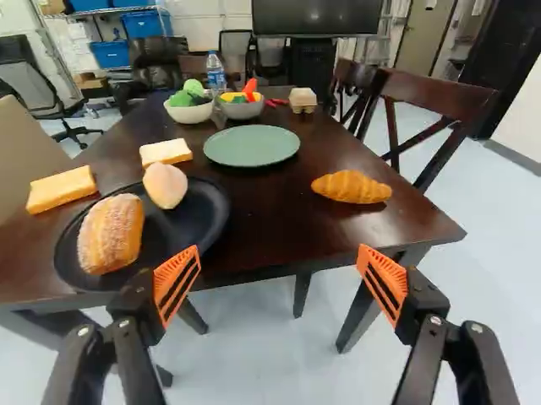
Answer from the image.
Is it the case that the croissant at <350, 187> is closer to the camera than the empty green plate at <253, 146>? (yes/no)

Yes.

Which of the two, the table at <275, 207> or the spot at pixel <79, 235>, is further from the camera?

table at <275, 207>

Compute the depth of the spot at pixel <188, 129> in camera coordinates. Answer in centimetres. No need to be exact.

64

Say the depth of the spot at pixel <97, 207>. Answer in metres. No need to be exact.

0.24

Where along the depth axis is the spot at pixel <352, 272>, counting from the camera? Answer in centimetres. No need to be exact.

101

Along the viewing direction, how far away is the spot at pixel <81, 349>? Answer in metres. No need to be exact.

0.09

